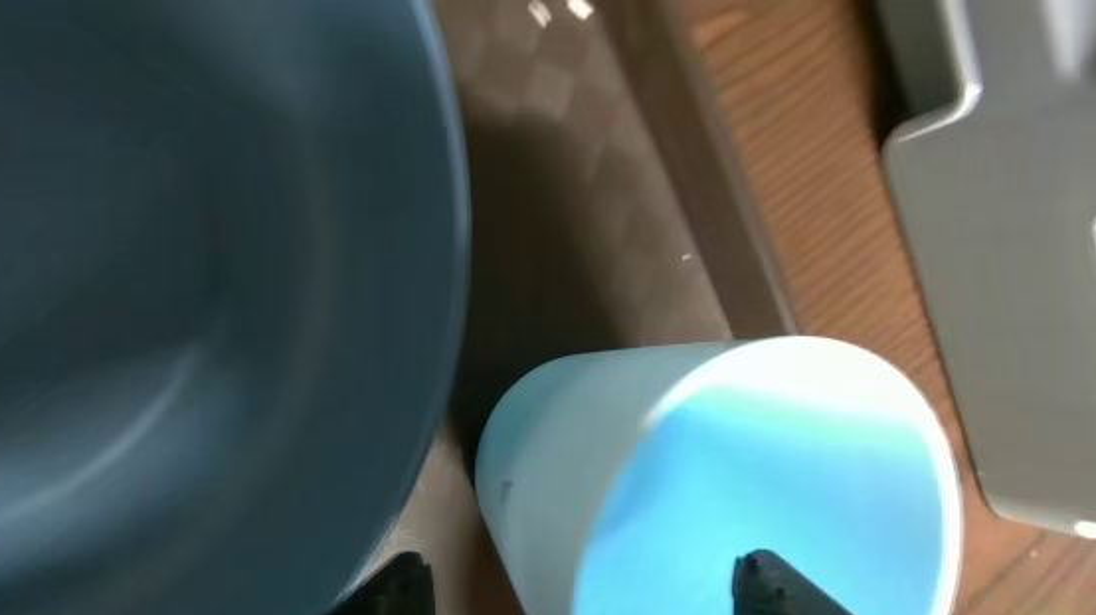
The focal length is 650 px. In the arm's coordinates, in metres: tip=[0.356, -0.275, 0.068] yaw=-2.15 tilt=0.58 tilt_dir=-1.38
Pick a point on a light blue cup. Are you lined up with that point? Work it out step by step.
Light blue cup: pixel (677, 455)
Where the gripper would land: (545, 559)
Error right in the picture ≈ 0.053 m
Error up in the picture ≈ 0.005 m
Picture right, in the arm's axes = (cos(yaw), sin(yaw)) = (cos(-2.15), sin(-2.15)) = (-0.547, -0.837)
Picture up, in the arm's axes = (-sin(yaw), cos(yaw)) = (0.837, -0.547)
Move = error right × picture right + error up × picture up = 0.053 × (-0.547, -0.837) + 0.005 × (0.837, -0.547) = (-0.025, -0.047) m
New position = tip + move = (0.356, -0.275) + (-0.025, -0.047) = (0.331, -0.322) m
Length of the move = √((-0.025)² + (-0.047)²) = 0.053 m
Lined up (within 0.02 m)? 0.053 ≥ 0.02, so no
